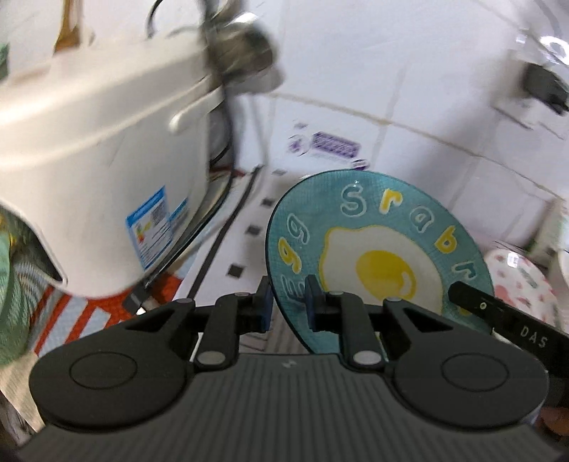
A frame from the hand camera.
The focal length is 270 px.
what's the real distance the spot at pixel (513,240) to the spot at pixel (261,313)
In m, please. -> Approximately 0.535 m
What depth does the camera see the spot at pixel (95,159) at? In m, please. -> Approximately 0.136 m
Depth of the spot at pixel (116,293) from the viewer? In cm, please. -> Approximately 20.6 cm
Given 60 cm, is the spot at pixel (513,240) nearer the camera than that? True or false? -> True
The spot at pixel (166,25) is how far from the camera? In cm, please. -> Approximately 27.4 cm
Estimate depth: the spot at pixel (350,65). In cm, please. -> Approximately 28.7 cm
